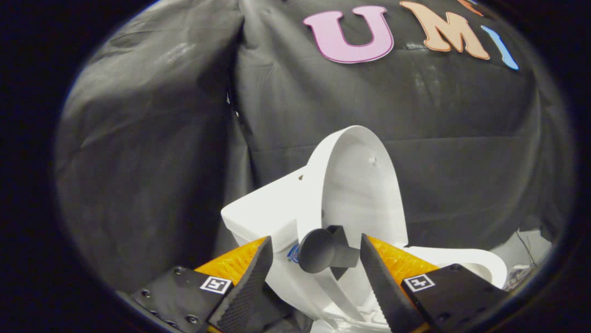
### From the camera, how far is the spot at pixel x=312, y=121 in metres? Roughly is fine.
~0.58 m

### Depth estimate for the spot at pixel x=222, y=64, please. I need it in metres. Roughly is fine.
~0.52 m

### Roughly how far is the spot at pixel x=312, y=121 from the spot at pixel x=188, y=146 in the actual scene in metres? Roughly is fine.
~0.40 m

